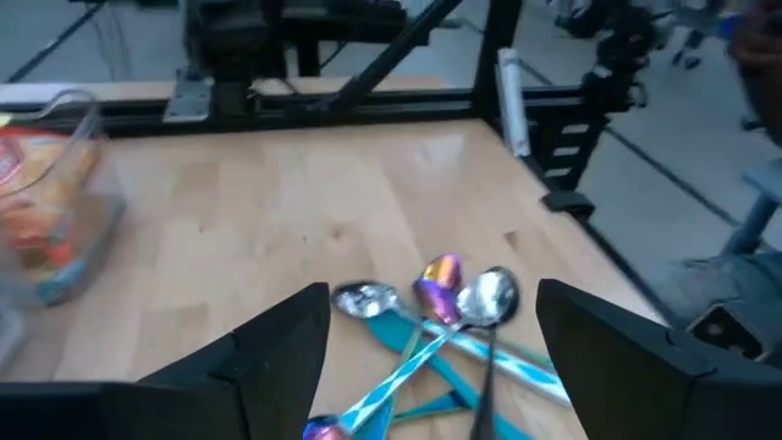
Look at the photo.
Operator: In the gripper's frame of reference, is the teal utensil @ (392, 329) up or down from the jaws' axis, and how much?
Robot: 0.126 m down
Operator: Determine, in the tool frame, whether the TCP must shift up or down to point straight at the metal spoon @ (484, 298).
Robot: down
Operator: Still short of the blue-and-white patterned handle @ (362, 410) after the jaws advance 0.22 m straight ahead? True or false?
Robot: false
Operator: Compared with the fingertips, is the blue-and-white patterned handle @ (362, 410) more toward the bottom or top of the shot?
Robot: bottom
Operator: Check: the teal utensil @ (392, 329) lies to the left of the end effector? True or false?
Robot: true
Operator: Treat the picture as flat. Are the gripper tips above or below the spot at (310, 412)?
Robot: above
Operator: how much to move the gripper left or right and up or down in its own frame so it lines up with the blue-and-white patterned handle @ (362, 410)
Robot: 0.030 m left, 0.137 m down
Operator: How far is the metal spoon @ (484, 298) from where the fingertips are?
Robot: 0.226 m
